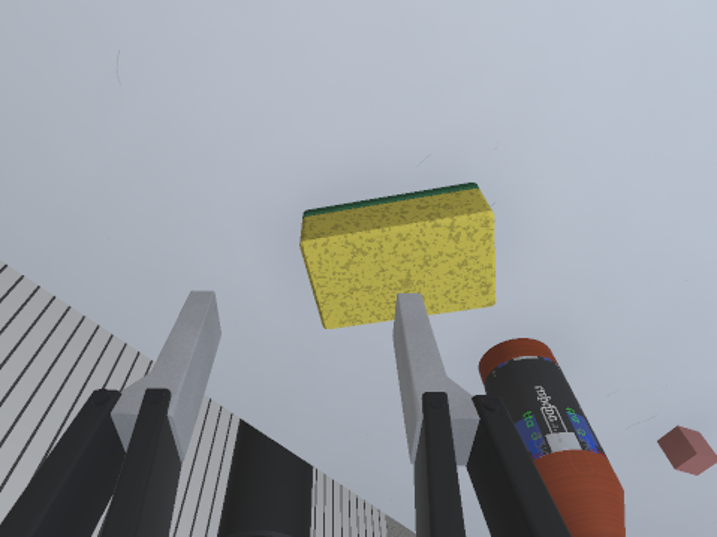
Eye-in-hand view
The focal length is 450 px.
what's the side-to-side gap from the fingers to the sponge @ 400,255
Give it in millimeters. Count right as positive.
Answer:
+43
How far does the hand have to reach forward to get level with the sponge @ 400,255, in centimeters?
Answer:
5.8
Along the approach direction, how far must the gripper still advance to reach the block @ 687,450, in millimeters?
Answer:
74
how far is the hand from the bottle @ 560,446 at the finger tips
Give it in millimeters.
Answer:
171
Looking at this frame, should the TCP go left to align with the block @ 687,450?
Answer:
no
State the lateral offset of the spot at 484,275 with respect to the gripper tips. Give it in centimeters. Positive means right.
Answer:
+8.8
